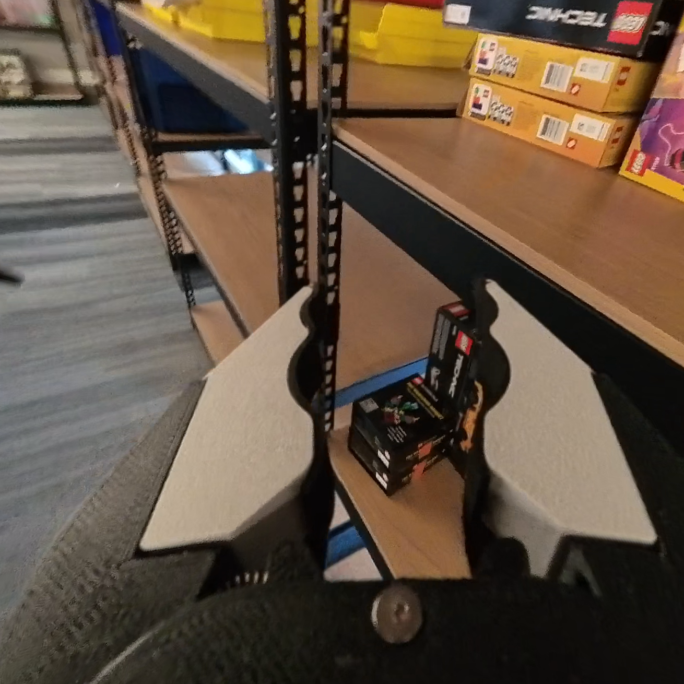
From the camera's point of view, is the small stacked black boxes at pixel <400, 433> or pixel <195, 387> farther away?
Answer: Farther: the small stacked black boxes at pixel <400, 433>
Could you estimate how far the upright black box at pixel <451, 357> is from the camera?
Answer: 0.634 meters from the camera.
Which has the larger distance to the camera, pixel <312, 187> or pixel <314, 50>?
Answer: Pixel <312, 187> is the farther one.
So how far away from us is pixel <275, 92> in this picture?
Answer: Approximately 0.482 meters.
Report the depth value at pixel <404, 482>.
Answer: Pixel <404, 482> sits about 0.684 meters away.
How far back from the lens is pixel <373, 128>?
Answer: It's about 0.418 meters away.
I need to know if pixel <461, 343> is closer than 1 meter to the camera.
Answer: Yep
